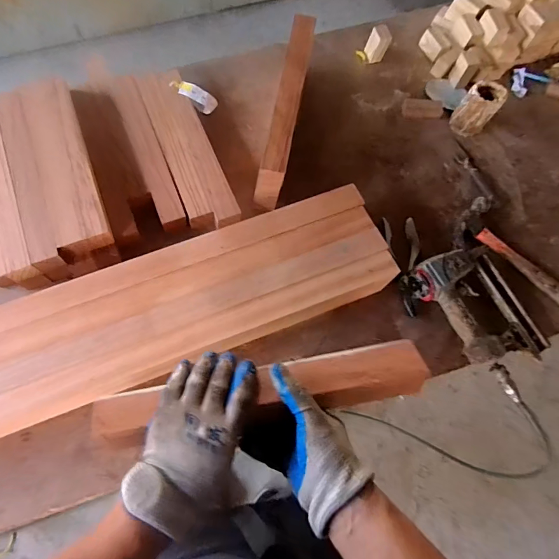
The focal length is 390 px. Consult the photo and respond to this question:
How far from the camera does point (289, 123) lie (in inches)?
27.27

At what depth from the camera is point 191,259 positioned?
0.64m

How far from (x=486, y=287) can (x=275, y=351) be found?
38.1 centimetres

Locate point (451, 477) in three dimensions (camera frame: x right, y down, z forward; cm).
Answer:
(53.8, 64.6, 137.0)

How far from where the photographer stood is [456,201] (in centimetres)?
83.6

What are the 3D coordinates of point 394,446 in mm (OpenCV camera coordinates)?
(361, 554, 1359)

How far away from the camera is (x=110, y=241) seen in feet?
2.17

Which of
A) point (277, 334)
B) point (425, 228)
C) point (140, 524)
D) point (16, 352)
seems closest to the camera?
point (140, 524)

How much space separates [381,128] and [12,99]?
29.68 inches

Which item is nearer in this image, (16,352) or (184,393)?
(184,393)

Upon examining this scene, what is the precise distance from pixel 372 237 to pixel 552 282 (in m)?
0.35

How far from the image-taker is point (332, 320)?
72.5cm

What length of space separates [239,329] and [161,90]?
20.95 inches

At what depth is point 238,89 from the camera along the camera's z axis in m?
0.85

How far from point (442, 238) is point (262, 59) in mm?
546

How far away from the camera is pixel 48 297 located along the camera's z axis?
565 millimetres

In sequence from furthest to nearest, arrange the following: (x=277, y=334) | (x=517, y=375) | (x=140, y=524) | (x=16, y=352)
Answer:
(x=517, y=375) → (x=277, y=334) → (x=16, y=352) → (x=140, y=524)

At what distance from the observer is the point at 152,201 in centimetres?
70.6

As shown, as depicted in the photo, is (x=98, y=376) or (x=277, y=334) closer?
(x=98, y=376)

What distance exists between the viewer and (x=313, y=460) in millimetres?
389

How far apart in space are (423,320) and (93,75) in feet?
2.65

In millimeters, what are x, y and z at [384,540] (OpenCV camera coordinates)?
(87, 228, 357)

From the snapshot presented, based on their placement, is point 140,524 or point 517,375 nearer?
point 140,524
